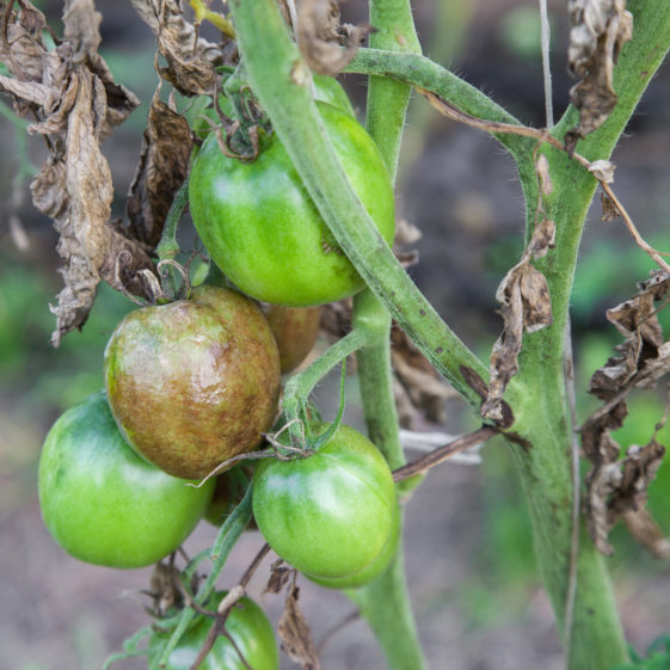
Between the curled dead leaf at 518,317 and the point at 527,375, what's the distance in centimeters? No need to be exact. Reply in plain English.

As the crow flies, the curled dead leaf at 518,317 to the point at 527,375 is 3 centimetres.

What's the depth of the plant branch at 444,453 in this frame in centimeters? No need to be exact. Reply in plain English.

Relative to the camera, the plant branch at 444,453 sits at a depth of 43 centimetres.

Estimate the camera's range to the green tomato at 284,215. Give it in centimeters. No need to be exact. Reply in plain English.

The scene depth at the green tomato at 284,215 is 38 centimetres.

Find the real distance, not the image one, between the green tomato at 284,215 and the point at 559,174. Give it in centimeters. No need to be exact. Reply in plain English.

From the green tomato at 284,215 to the point at 559,174 it is 9 centimetres.

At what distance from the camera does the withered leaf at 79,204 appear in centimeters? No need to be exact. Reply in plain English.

Measured from the camera, the withered leaf at 79,204 is 41 centimetres away.

